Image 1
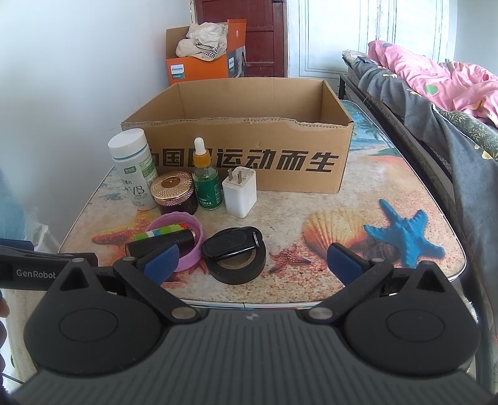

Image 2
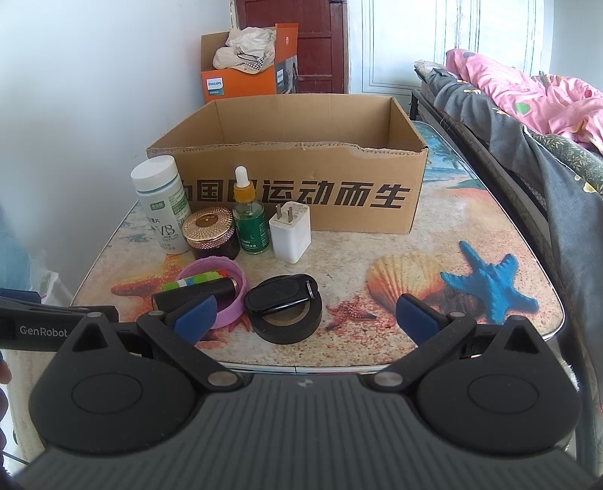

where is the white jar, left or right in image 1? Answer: Left.
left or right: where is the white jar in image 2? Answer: Left.
